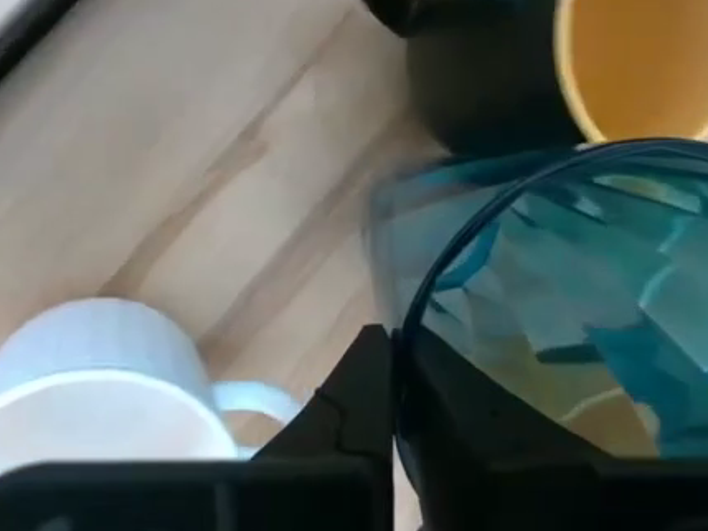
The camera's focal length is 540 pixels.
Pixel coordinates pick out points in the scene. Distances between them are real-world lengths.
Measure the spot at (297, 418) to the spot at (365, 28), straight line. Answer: 215 mm
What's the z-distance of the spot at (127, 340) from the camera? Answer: 172 mm
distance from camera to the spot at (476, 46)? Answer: 188 mm
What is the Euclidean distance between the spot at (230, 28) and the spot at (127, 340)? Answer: 133 mm
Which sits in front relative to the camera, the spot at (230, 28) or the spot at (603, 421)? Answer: the spot at (603, 421)
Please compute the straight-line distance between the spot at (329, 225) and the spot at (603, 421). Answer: 155 mm
